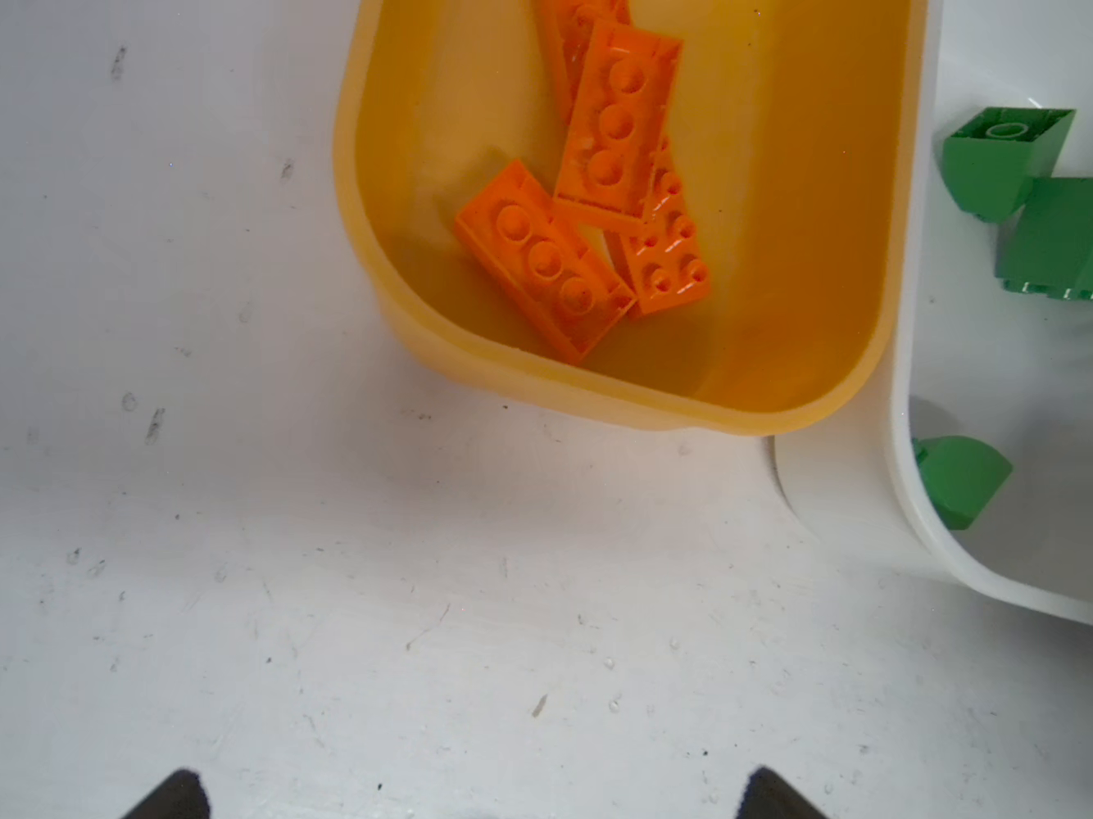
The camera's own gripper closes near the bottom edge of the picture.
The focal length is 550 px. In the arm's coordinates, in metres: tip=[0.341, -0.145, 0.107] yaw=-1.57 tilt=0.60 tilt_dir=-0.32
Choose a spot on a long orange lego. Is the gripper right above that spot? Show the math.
Long orange lego: pixel (529, 247)
Spot straight below the gripper: (403, 669)
Error right in the picture ≈ 0.042 m
Error up in the picture ≈ 0.138 m
Picture right, in the arm's axes = (cos(yaw), sin(yaw)) = (cos(-1.57), sin(-1.57)) = (0.001, -1.000)
Picture up, in the arm's axes = (-sin(yaw), cos(yaw)) = (1.000, 0.001)
Move = error right * picture right + error up * picture up = 0.042 * (0.001, -1.000) + 0.138 * (1.000, 0.001) = (0.138, -0.042) m
New position = tip + move = (0.341, -0.145) + (0.138, -0.042) = (0.479, -0.187) m
Distance to move = sqrt(0.138^2 + (-0.042)^2) = 0.144 m
Lined up (within 0.02 m)? 0.144 >= 0.02, so no
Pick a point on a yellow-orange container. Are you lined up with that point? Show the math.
Yellow-orange container: pixel (796, 97)
Spot straight below the gripper: (403, 669)
Error right in the picture ≈ 0.146 m
Error up in the picture ≈ 0.199 m
Picture right, in the arm's axes = (cos(yaw), sin(yaw)) = (cos(-1.57), sin(-1.57)) = (0.001, -1.000)
Picture up, in the arm's axes = (-sin(yaw), cos(yaw)) = (1.000, 0.001)
Move = error right * picture right + error up * picture up = 0.146 * (0.001, -1.000) + 0.199 * (1.000, 0.001) = (0.199, -0.146) m
New position = tip + move = (0.341, -0.145) + (0.199, -0.146) = (0.540, -0.291) m
Distance to move = sqrt(0.199^2 + (-0.146)^2) = 0.247 m
Lined up (within 0.02 m)? 0.247 >= 0.02, so no
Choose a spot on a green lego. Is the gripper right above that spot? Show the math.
Green lego: pixel (1004, 148)
Spot straight below the gripper: (403, 669)
Error right in the picture ≈ 0.241 m
Error up in the picture ≈ 0.190 m
Picture right, in the arm's axes = (cos(yaw), sin(yaw)) = (cos(-1.57), sin(-1.57)) = (0.001, -1.000)
Picture up, in the arm's axes = (-sin(yaw), cos(yaw)) = (1.000, 0.001)
Move = error right * picture right + error up * picture up = 0.241 * (0.001, -1.000) + 0.190 * (1.000, 0.001) = (0.190, -0.241) m
New position = tip + move = (0.341, -0.145) + (0.190, -0.241) = (0.531, -0.386) m
Distance to move = sqrt(0.190^2 + (-0.241)^2) = 0.307 m
Lined up (within 0.02 m)? 0.307 >= 0.02, so no
